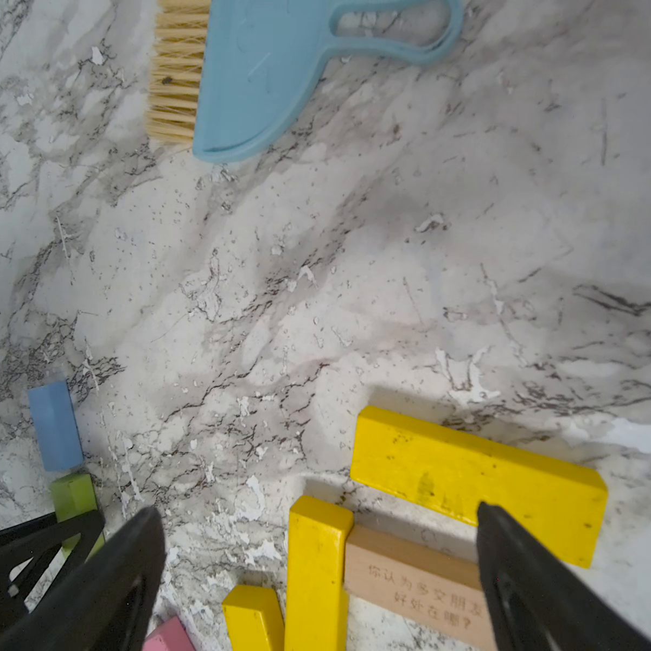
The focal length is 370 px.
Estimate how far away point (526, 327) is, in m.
0.14
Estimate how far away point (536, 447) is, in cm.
14.5
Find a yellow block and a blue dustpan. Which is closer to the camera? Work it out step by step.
Yellow block: pixel (435, 466), depth: about 14.9 cm
Blue dustpan: pixel (273, 42), depth: about 17.1 cm
Comparison: 14.9 < 17.1
Answer: yellow block
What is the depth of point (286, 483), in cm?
20.1
